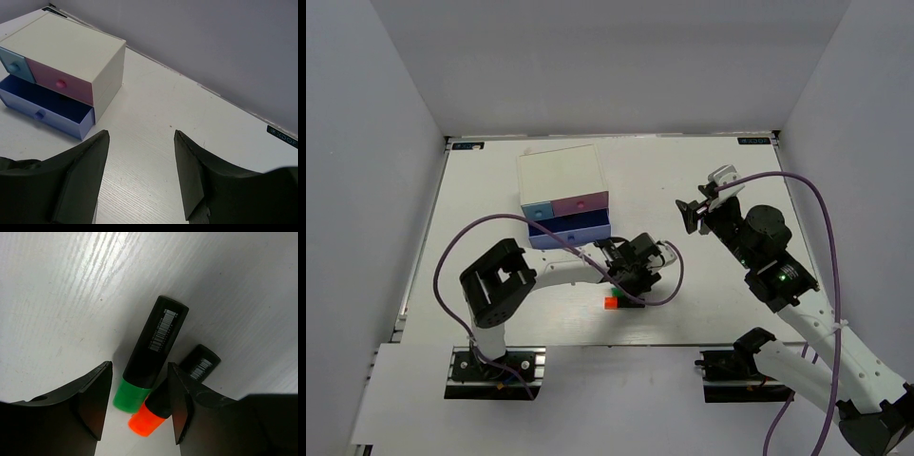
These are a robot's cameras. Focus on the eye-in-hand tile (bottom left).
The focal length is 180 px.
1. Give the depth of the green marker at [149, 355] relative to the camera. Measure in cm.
about 14.1 cm
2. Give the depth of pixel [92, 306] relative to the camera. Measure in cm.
about 14.1 cm
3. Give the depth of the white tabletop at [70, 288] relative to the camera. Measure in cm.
about 13.6 cm
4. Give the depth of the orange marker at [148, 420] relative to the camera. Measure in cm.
about 16.8 cm
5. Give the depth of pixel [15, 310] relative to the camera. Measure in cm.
about 14.6 cm
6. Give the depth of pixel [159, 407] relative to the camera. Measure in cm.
about 16.1 cm
